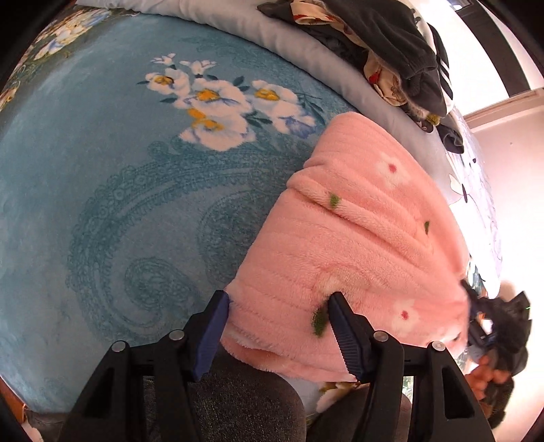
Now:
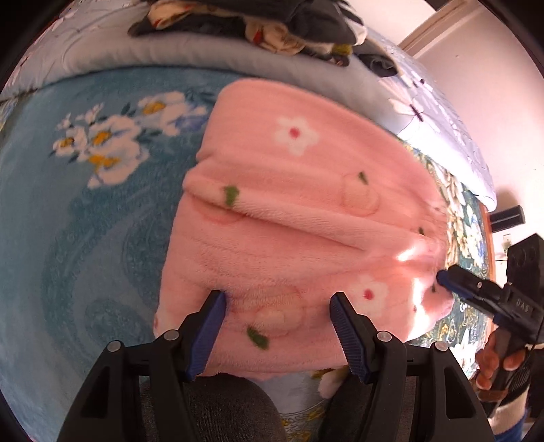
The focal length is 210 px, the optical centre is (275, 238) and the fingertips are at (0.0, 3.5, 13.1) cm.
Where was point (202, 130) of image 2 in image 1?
[309, 140]
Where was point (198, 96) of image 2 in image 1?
[309, 105]
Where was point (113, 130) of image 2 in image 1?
[222, 95]
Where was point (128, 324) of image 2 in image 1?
[180, 294]
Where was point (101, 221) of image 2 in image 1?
[185, 179]
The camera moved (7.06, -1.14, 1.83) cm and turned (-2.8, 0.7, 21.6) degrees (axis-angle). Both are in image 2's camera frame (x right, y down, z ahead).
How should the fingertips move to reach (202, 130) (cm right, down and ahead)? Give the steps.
Same point in image 1: (309, 140)
Lens distortion: too large to triangulate
Estimated depth ≈ 20.4 cm
Right of the camera ≈ -8.2 cm
Down from the camera ≈ -12.2 cm
From the fingertips = (right, down, depth) - fingertips = (-8.2, -12.2, 20.4) - (0.0, 3.5, 13.1) = (-8.2, -15.7, 7.3) cm
Between the fingers? no
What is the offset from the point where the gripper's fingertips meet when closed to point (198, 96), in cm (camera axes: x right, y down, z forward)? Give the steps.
Same point in image 1: (309, 105)
Lens distortion: too large to triangulate
Estimated depth ≈ 21.0 cm
Right of the camera ≈ -9.9 cm
Down from the camera ≈ -18.4 cm
From the fingertips = (right, down, depth) - fingertips = (-9.9, -18.4, 21.0) - (0.0, 3.5, 13.1) = (-9.9, -21.9, 7.9) cm
Between the fingers? no
